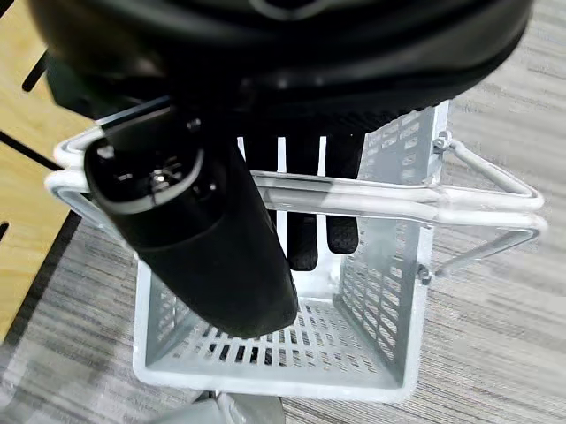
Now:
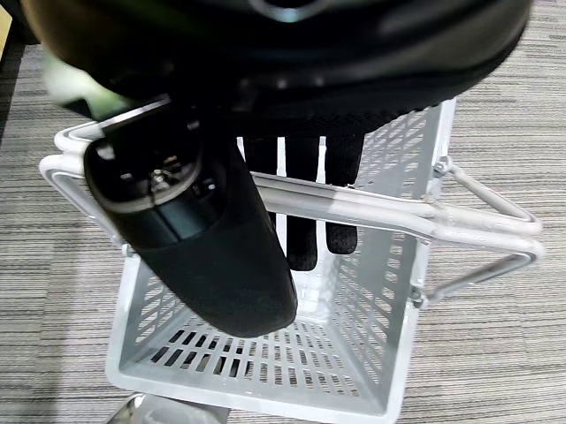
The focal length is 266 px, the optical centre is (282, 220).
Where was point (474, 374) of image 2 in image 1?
out of view
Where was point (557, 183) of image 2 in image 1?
out of view
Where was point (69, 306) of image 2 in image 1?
hidden
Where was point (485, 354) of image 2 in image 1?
out of view
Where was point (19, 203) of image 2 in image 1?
hidden
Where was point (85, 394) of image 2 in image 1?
hidden
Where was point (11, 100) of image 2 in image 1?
hidden
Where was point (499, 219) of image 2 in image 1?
moved
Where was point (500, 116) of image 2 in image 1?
out of view
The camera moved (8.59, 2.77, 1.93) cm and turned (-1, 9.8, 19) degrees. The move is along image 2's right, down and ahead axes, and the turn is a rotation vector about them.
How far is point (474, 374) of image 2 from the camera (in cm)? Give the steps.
In image 1: out of view, so can't triangulate
Depth ≈ 52.4 cm
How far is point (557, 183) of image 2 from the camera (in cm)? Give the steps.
In image 1: out of view, so can't triangulate
Depth ≈ 63.3 cm
